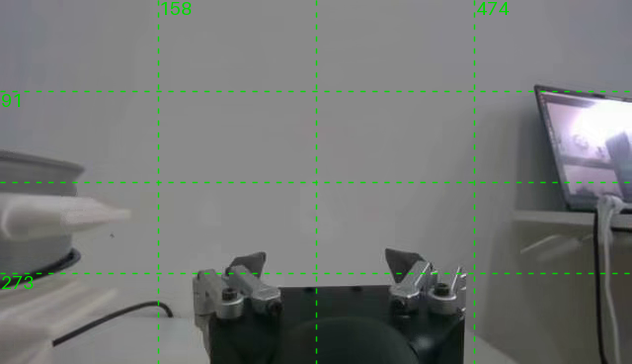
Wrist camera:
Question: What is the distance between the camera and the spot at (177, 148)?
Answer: 54.2 cm

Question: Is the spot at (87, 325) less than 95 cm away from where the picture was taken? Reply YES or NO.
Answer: YES

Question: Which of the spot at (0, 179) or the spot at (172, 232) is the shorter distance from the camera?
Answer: the spot at (0, 179)

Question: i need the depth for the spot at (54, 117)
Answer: 51.5 cm

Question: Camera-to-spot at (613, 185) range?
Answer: 58.2 cm

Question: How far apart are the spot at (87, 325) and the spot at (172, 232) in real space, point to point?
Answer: 16.9 cm

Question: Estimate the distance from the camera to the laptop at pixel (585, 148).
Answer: 60.1 cm

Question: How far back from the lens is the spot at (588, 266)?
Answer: 56.2 cm

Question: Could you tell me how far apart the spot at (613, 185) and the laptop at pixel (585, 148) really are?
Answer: 7.9 cm

